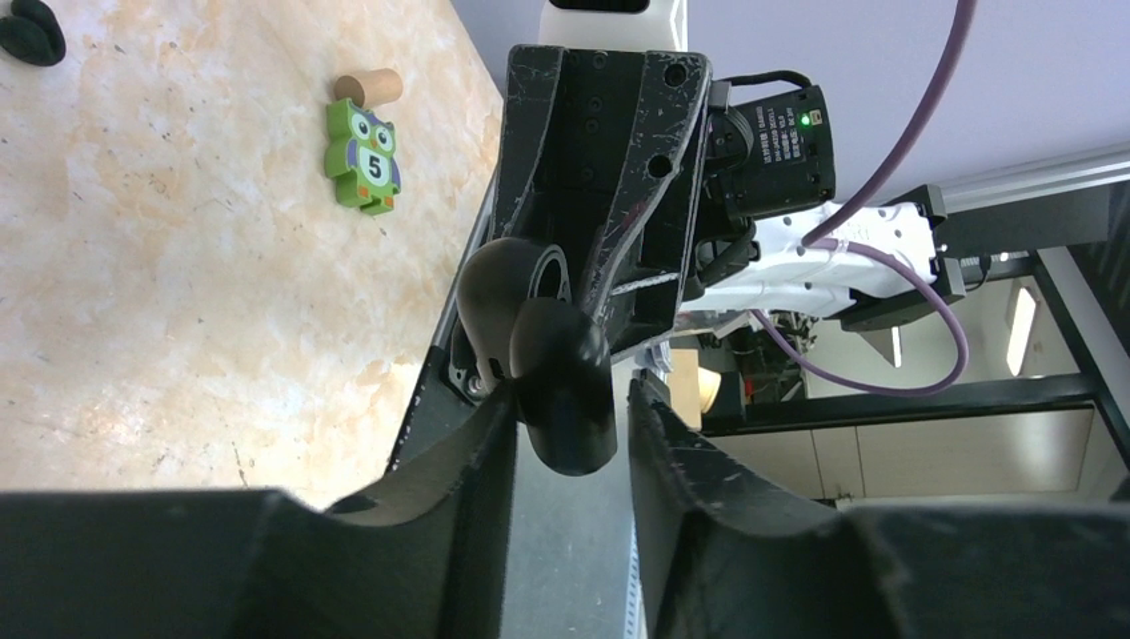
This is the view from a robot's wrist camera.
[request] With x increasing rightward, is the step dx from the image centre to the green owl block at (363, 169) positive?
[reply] No.
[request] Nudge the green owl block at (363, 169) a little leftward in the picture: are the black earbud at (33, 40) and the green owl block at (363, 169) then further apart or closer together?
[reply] Closer together.
